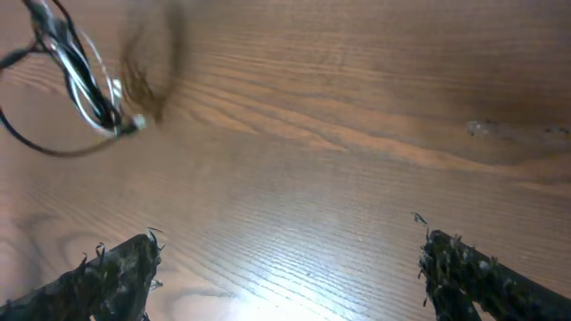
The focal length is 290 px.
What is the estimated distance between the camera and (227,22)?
0.374 meters

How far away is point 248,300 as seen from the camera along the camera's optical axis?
309 mm

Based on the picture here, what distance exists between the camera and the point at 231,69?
0.361m

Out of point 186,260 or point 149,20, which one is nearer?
point 186,260

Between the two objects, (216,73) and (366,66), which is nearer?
(366,66)

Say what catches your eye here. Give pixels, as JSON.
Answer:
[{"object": "cables", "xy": [85, 76]}]

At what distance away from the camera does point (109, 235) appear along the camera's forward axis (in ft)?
1.285

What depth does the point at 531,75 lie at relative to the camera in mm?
249

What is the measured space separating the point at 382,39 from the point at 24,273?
600 millimetres

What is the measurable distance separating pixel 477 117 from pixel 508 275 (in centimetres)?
23.9

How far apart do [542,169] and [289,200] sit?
0.222 metres

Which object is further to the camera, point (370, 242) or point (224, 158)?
point (224, 158)

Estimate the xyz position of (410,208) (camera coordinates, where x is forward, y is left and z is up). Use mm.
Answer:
(267, -118, -45)

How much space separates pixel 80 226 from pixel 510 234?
0.512 m

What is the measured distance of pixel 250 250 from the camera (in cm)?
31.7

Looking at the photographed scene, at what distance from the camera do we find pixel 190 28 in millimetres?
395

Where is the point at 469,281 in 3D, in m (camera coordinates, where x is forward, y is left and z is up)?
(0.072, -0.047, -0.031)

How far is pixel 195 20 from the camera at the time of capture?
0.394 metres
